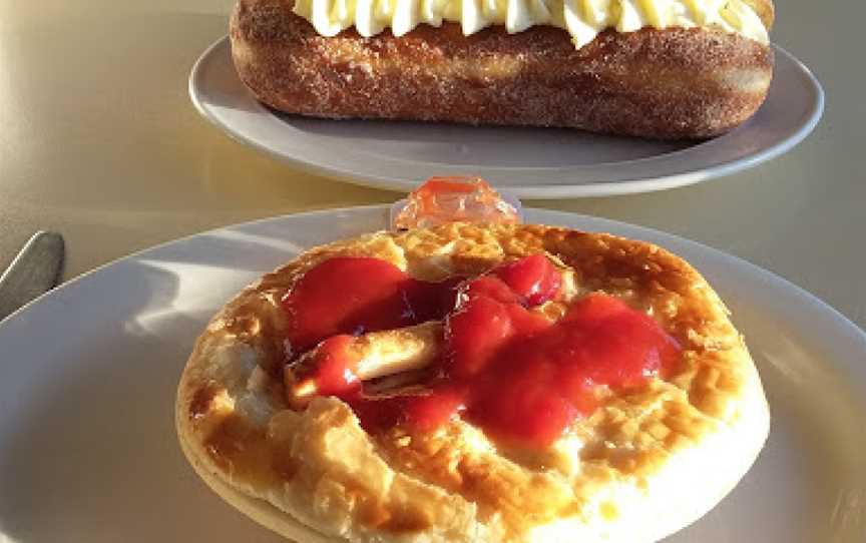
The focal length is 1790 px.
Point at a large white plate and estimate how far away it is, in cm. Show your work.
Pixel: (505, 148)
Edge pixels: (194, 103), (796, 143)
Apparent size = √((796 - 194)² + (143 - 103)²) = 603 px
True size ≈ 17.9 cm
Depth = focal length × true size / apparent size = 1790 × 17.9 / 603 = 53.1 cm
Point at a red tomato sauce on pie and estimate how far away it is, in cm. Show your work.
Pixel: (479, 345)
Edge pixels: (290, 321), (672, 366)
Apparent size = √((672 - 290)² + (366 - 321)²) = 385 px
True size ≈ 7.9 cm
Depth = focal length × true size / apparent size = 1790 × 7.9 / 385 = 36.7 cm
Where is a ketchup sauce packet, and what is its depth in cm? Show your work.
Pixel: (454, 204)
Edge pixels: (391, 207), (519, 200)
Apparent size = √((519 - 391)² + (207 - 200)²) = 128 px
True size ≈ 3.3 cm
Depth = focal length × true size / apparent size = 1790 × 3.3 / 128 = 46.1 cm
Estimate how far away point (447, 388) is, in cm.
36.1
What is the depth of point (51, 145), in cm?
54.0
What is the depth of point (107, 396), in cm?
40.7
